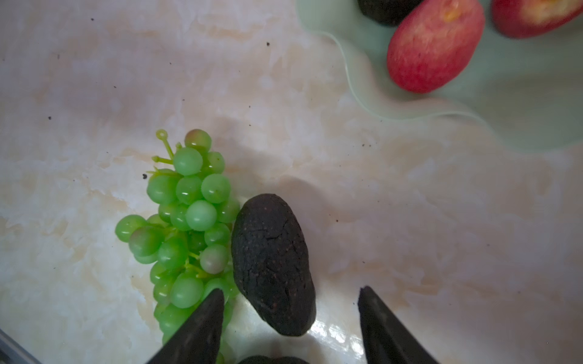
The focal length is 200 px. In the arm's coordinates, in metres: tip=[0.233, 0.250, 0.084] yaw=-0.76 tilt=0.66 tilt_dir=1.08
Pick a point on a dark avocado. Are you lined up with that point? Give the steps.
Dark avocado: pixel (272, 274)
Spot straight below the gripper: (297, 278)
Error right in the image ≈ -0.015 m
Error up in the image ≈ 0.002 m
Image right, in the arm's axes = (cos(yaw), sin(yaw)) = (cos(-0.76), sin(-0.76)) = (0.725, -0.689)
Image up, in the arm's axes = (-sin(yaw), cos(yaw)) = (0.689, 0.725)
Move = error right × image right + error up × image up = -0.015 × (0.725, -0.689) + 0.002 × (0.689, 0.725) = (-0.009, 0.012) m
New position = tip + move = (0.233, 0.250) + (-0.009, 0.012) = (0.224, 0.262) m
Distance to move = √((-0.009)² + 0.012²) = 0.015 m
Lined up (within 0.02 m)? 0.015 < 0.02, so yes
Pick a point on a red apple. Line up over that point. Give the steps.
Red apple: pixel (438, 34)
Spot straight below the gripper: (297, 278)
Error right in the image ≈ 0.090 m
Error up in the image ≈ 0.138 m
Image right, in the arm's axes = (cos(yaw), sin(yaw)) = (cos(-0.76), sin(-0.76)) = (0.725, -0.689)
Image up, in the arm's axes = (-sin(yaw), cos(yaw)) = (0.689, 0.725)
Move = error right × image right + error up × image up = 0.090 × (0.725, -0.689) + 0.138 × (0.689, 0.725) = (0.160, 0.038) m
New position = tip + move = (0.233, 0.250) + (0.160, 0.038) = (0.393, 0.288) m
Distance to move = √(0.160² + 0.038²) = 0.164 m
Lined up already (within 0.02 m)? 0.164 ≥ 0.02, so no
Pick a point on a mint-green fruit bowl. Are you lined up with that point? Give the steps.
Mint-green fruit bowl: pixel (517, 89)
Spot straight below the gripper: (297, 278)
Error right in the image ≈ 0.157 m
Error up in the image ≈ 0.120 m
Image right, in the arm's axes = (cos(yaw), sin(yaw)) = (cos(-0.76), sin(-0.76)) = (0.725, -0.689)
Image up, in the arm's axes = (-sin(yaw), cos(yaw)) = (0.689, 0.725)
Move = error right × image right + error up × image up = 0.157 × (0.725, -0.689) + 0.120 × (0.689, 0.725) = (0.197, -0.021) m
New position = tip + move = (0.233, 0.250) + (0.197, -0.021) = (0.430, 0.229) m
Distance to move = √(0.197² + (-0.021)²) = 0.198 m
Lined up (within 0.02 m)? 0.198 ≥ 0.02, so no
